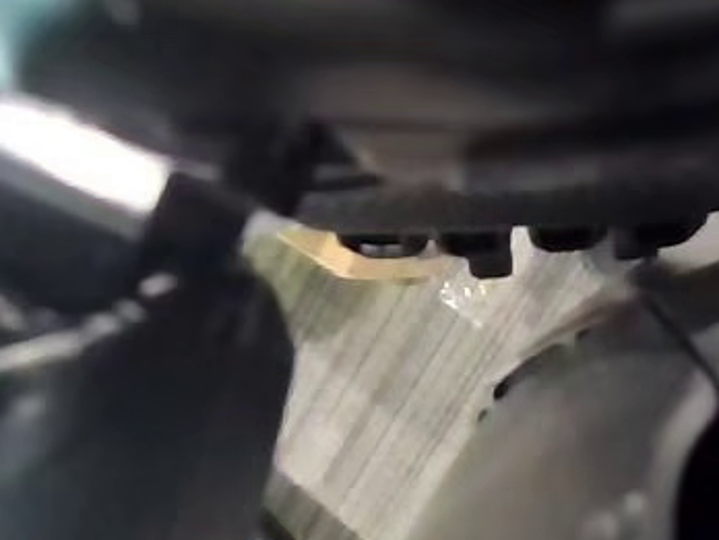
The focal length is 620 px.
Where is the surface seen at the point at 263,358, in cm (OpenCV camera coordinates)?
(-0.9, 0.9, 6.2)

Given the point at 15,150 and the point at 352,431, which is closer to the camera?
the point at 15,150

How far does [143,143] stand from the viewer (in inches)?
2.20

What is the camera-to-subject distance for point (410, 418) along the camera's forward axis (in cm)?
70.4

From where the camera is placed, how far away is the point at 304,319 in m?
0.756

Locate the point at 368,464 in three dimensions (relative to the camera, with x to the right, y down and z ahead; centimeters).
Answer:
(1.0, 23.0, 72.7)

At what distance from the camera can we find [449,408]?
68.5 centimetres

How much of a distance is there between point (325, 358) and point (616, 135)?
2.326 ft

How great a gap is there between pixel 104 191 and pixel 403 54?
26mm

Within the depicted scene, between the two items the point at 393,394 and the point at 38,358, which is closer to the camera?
the point at 38,358

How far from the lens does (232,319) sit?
0.057 m

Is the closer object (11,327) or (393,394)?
(11,327)

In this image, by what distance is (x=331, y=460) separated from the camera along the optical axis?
746mm

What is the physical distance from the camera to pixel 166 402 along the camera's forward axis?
52 mm

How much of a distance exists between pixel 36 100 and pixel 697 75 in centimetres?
4.9

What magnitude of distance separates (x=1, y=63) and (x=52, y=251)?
0.046 feet

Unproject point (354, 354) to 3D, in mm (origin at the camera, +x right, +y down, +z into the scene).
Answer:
(-5, 100, 732)

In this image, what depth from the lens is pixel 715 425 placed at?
64 millimetres

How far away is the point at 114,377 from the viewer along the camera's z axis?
49 millimetres
